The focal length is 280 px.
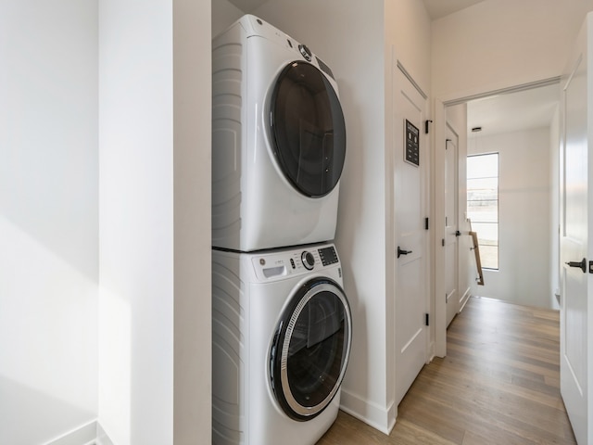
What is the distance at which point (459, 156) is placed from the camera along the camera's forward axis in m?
3.22

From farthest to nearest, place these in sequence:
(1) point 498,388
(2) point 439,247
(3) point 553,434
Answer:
1. (2) point 439,247
2. (1) point 498,388
3. (3) point 553,434

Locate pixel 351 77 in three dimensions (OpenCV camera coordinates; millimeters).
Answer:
(313, -823, 1608)

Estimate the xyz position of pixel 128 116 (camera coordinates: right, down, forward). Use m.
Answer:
(-0.67, -0.42, 1.13)

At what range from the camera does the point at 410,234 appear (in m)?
1.91

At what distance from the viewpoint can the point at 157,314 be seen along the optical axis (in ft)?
3.14

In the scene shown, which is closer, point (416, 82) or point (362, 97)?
point (362, 97)

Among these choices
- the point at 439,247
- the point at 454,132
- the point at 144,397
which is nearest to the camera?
the point at 144,397

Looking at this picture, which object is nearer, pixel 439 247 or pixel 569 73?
pixel 569 73

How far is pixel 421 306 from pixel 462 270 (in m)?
1.80

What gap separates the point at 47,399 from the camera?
127 cm

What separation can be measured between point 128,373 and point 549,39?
3090 mm

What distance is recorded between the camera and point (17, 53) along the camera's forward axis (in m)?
1.17

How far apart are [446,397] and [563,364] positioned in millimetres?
721

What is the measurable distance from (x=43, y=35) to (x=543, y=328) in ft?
14.2

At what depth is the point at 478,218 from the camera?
540 centimetres

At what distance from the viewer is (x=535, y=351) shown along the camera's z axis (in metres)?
2.39

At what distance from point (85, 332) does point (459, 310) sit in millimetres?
3568

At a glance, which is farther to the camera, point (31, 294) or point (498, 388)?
point (498, 388)

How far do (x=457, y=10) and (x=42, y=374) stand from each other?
3468 millimetres

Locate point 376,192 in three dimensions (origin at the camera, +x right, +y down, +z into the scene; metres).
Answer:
(0.43, -0.16, 1.52)

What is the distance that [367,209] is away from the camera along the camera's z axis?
1561mm

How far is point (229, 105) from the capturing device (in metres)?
1.17
